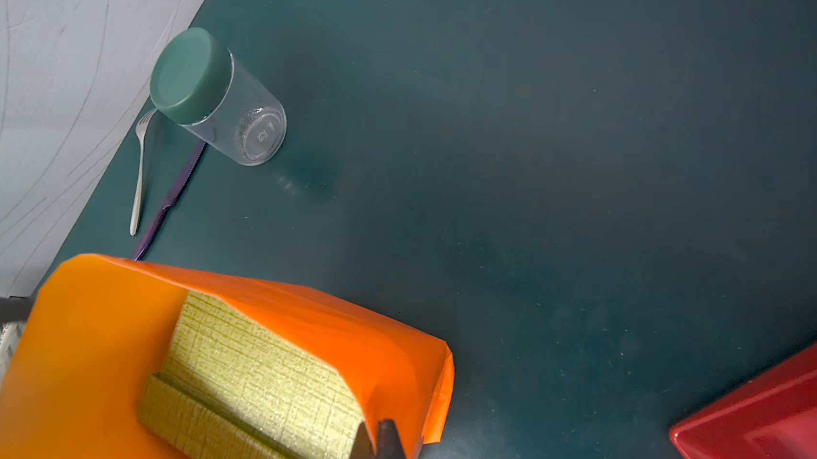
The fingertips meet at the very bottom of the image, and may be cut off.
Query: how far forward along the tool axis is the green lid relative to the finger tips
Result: Around 27.0 cm.
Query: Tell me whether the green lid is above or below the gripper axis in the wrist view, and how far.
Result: Up: 9.8 cm.
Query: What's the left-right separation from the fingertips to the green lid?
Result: Left: 16.1 cm.
